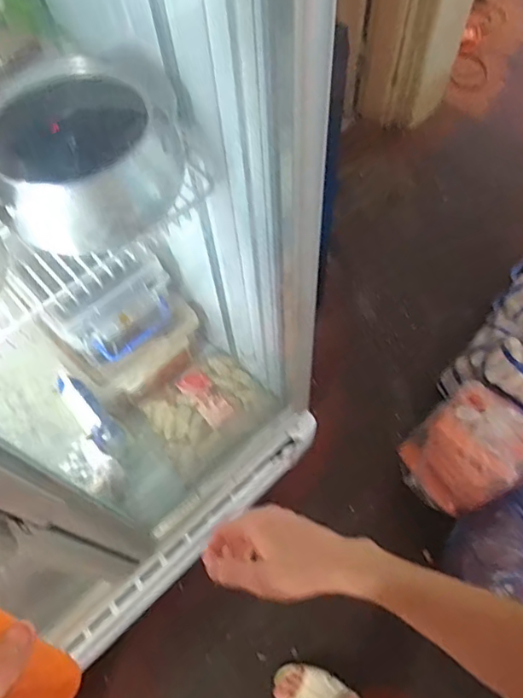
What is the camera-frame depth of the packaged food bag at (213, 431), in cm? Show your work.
Opposite edges: (164, 451), (249, 373)
Real span parallel to the image plane ~ 24.2 cm
Apparent span = sqrt((249 - 164)**2 + (451 - 373)**2) = 115 px
Focal length ~ 540 px
Depth = focal length * real span / apparent span = 540 * 24.2 / 115 = 113.6 cm
